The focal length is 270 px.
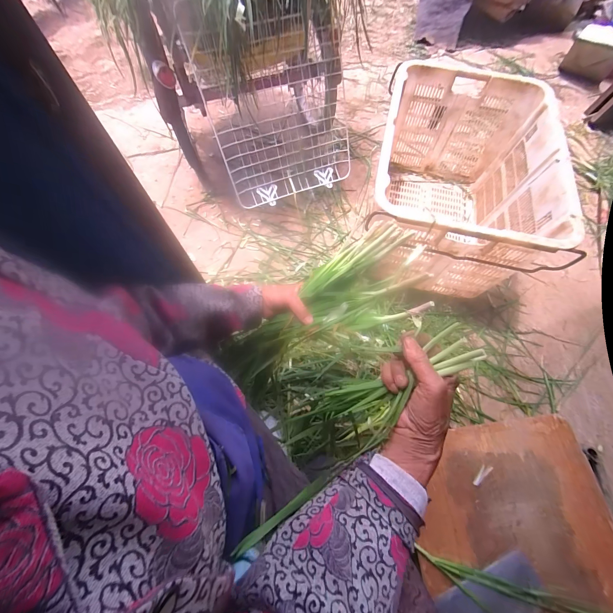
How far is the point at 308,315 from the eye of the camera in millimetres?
456

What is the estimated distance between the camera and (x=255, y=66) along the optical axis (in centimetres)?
83.0

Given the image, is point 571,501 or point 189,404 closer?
point 189,404

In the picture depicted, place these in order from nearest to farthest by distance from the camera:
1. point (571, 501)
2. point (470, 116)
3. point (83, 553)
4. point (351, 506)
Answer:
point (83, 553) → point (351, 506) → point (571, 501) → point (470, 116)

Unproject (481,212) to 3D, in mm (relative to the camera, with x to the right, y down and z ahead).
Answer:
(696, -372, 1083)

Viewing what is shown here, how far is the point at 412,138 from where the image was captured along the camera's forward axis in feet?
3.782

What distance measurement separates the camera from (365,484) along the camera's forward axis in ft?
0.936

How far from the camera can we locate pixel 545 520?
1.558ft

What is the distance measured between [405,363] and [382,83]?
71.38 inches

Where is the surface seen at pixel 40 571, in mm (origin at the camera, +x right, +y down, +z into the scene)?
(-112, 112, 115)

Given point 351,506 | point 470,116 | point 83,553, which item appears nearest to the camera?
point 83,553

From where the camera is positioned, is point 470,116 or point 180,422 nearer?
point 180,422

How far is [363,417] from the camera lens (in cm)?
61.9

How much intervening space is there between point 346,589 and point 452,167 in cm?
146.9

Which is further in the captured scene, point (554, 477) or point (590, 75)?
point (590, 75)

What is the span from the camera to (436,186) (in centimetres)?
120.4

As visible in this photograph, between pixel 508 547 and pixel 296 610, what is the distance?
45.5 centimetres

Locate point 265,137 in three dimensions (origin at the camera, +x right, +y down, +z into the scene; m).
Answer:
(-0.134, -0.557, 0.897)

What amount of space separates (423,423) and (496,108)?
1250 millimetres

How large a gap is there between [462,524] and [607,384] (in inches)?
32.85

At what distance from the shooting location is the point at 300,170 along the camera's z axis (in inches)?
39.98

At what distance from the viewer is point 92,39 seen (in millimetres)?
1713

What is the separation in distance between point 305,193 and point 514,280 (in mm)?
879
